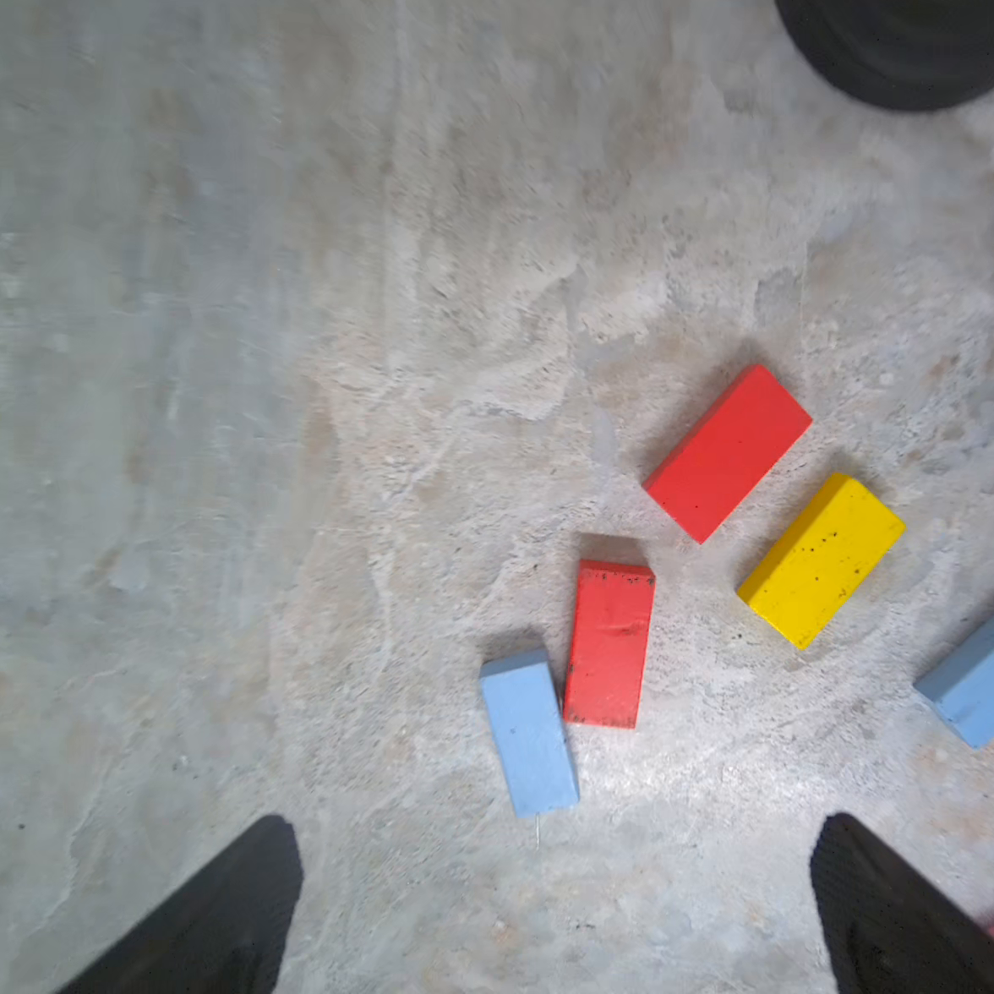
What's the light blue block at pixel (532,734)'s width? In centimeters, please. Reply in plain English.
Side to side, the width of the light blue block at pixel (532,734) is about 2.8cm.

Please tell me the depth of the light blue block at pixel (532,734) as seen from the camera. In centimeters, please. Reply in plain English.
Looking through the camera, the light blue block at pixel (532,734) is about 22.3cm away.

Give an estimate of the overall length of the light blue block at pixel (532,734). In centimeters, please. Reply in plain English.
At its longest, the light blue block at pixel (532,734) measures roughly 6.2cm.

